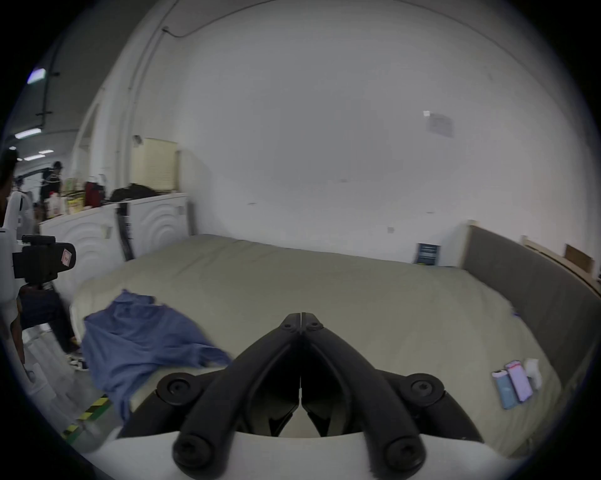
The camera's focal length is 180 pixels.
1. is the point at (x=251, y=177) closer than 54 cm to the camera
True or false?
False.
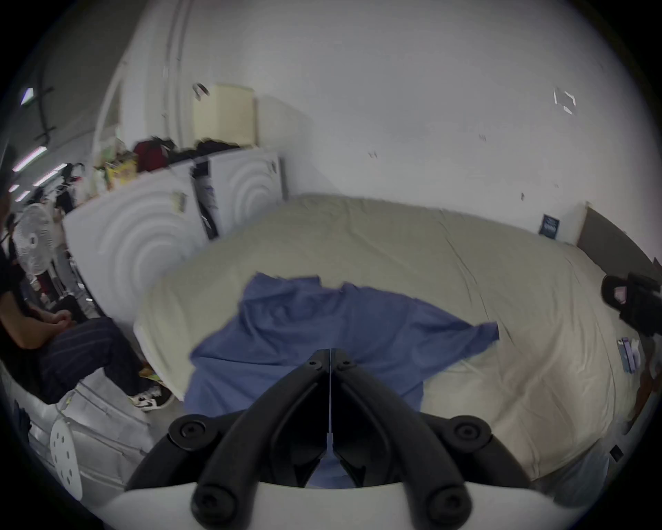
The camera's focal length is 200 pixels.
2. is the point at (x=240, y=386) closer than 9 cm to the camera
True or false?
False.
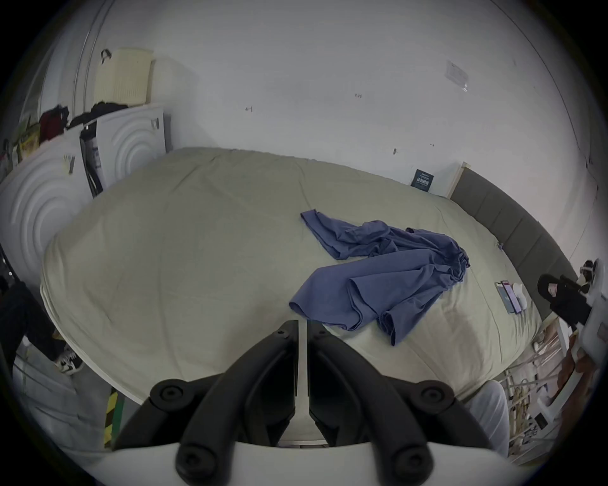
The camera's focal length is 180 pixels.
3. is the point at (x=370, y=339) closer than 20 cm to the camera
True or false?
False.
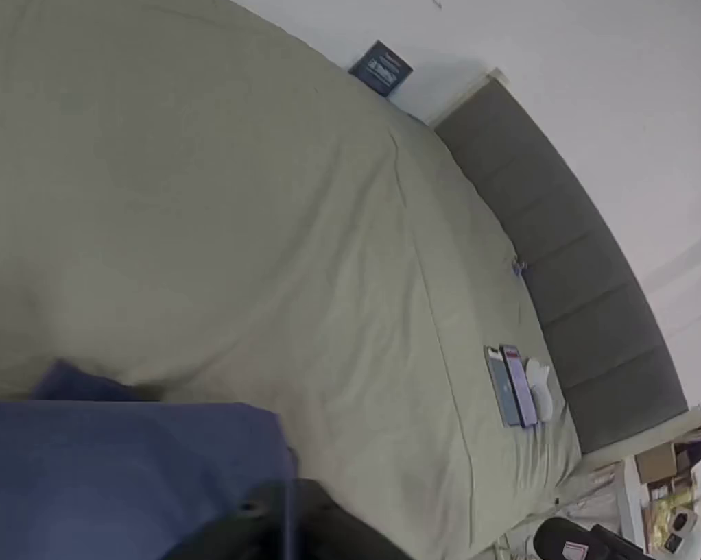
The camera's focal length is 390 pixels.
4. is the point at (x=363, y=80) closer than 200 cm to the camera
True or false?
True.
